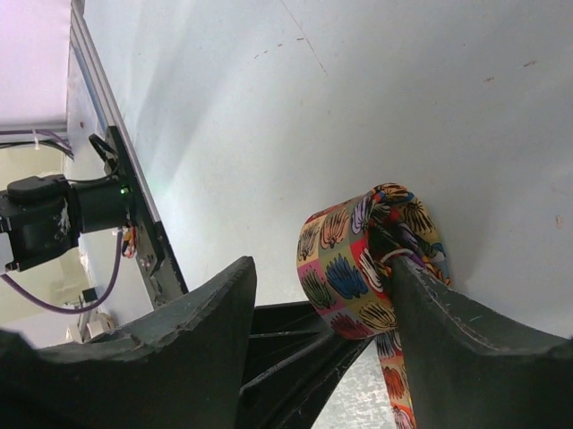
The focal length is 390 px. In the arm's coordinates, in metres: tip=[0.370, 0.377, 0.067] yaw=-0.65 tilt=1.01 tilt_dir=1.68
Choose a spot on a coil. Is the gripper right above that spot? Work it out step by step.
Coil: pixel (344, 268)
Where the gripper would land: (330, 258)
Gap right in the image ~ 0.008 m
Gap up in the image ~ -0.002 m
Image right, in the arm's axes = (cos(yaw), sin(yaw)) = (cos(-0.65), sin(-0.65)) = (0.796, -0.605)
Image up, in the arm's axes = (-sin(yaw), cos(yaw)) = (0.605, 0.796)
Move = gap right * image right + gap up * image up = 0.008 * (0.796, -0.605) + (-0.002) * (0.605, 0.796) = (0.005, -0.006) m
Target = tip + move = (0.370, 0.377) + (0.005, -0.006) = (0.375, 0.371) m
Length of the move = sqrt(0.005**2 + (-0.006)**2) = 0.008 m
Lined up (within 0.02 m)? 0.008 < 0.02, so yes
